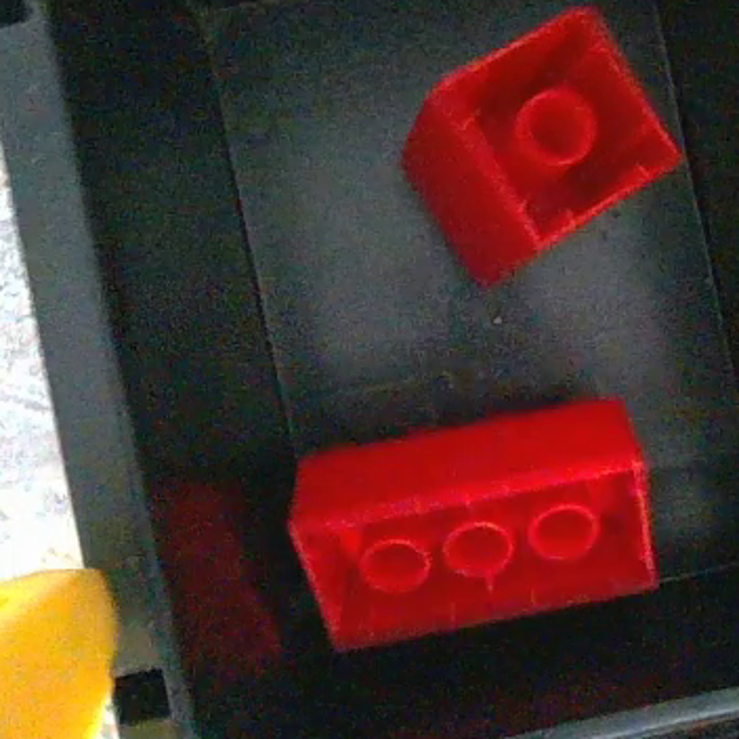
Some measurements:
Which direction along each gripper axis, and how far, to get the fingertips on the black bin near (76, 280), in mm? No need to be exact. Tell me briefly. 53 millimeters left, 29 millimeters up and 26 millimeters forward.
